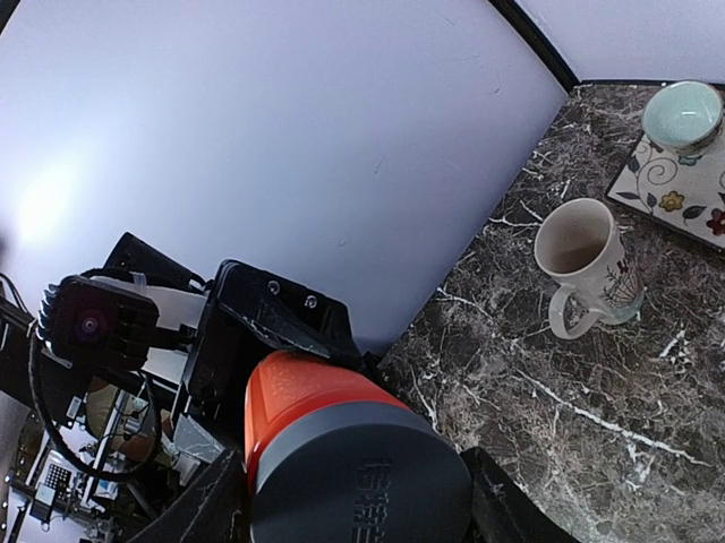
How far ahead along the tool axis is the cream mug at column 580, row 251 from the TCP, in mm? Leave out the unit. 289
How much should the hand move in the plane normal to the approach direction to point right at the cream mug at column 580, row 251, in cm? right 25.0 / down 5.5
